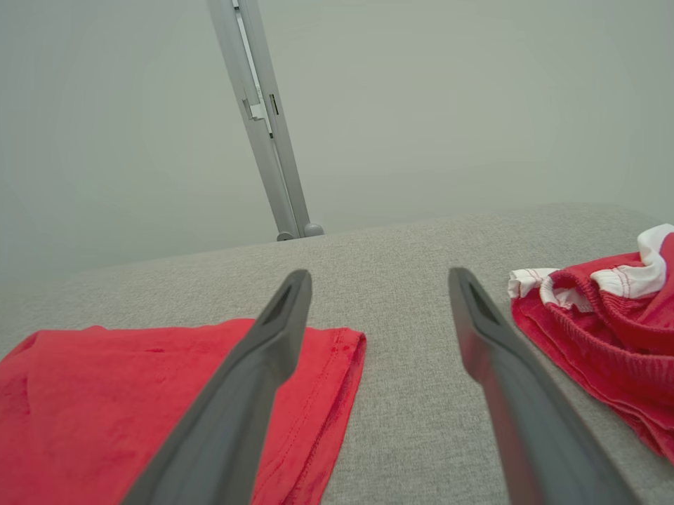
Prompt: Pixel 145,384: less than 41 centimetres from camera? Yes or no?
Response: yes

